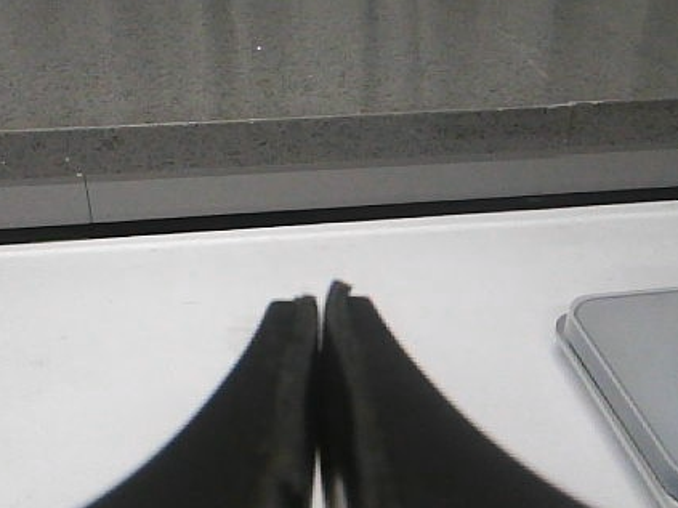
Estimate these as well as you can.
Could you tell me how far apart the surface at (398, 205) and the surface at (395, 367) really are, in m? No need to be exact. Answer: About 0.55 meters
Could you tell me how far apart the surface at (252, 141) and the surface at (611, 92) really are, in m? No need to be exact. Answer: About 0.29 meters
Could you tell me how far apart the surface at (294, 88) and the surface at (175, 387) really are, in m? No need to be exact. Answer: About 0.26 meters
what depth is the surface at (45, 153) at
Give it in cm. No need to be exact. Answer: About 56 centimeters
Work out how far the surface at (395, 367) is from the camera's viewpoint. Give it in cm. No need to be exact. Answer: About 10 centimeters
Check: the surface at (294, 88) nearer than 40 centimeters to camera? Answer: No
